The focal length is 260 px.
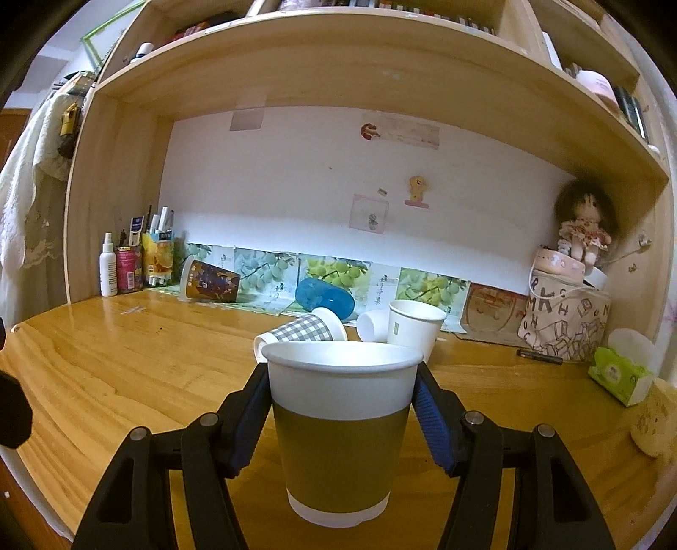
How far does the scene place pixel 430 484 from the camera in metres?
0.15

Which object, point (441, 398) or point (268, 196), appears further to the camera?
point (268, 196)

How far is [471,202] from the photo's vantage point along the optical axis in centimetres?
47.7

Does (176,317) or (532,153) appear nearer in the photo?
(176,317)

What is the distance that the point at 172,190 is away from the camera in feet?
1.74

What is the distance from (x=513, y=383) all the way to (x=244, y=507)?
0.37 m

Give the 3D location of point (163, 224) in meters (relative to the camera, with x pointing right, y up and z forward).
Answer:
(-0.417, 0.173, 0.484)

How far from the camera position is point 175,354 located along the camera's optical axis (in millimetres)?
272

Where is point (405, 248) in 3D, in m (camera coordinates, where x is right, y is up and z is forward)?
(0.128, 0.104, 0.516)

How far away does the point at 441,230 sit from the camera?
499 millimetres

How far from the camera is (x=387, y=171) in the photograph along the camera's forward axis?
48.3cm

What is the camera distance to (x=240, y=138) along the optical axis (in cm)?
48.8

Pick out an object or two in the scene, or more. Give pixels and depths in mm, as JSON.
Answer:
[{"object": "brown cup", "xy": [341, 427], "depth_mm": 80}]

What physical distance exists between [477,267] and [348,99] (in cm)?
44.6

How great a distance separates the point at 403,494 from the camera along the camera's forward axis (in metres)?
0.14

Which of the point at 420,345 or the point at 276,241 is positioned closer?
the point at 420,345

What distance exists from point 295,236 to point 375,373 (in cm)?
49.1

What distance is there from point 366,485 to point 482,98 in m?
0.51
